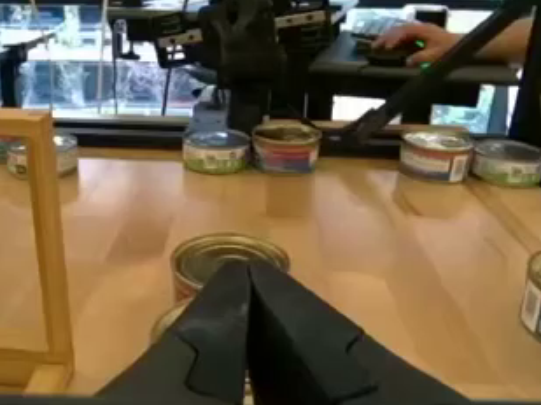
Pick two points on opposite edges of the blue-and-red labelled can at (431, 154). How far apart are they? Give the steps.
Physical size ≈ 7.7 cm
Opposite edges: (402, 150), (467, 161)
Apparent size = √((467 - 402)² + (161 - 150)²) = 66 px
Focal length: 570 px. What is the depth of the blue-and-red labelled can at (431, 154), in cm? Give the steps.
Distance = focal length · physical size / apparent size = 570 · 7.7 / 66 = 66.5 cm
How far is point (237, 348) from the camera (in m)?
0.07
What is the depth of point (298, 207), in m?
0.58
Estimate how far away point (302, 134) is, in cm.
71.6
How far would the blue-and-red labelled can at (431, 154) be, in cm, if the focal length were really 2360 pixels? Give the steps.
Distance = focal length · physical size / apparent size = 2360 · 7.7 / 66 = 275.3 cm
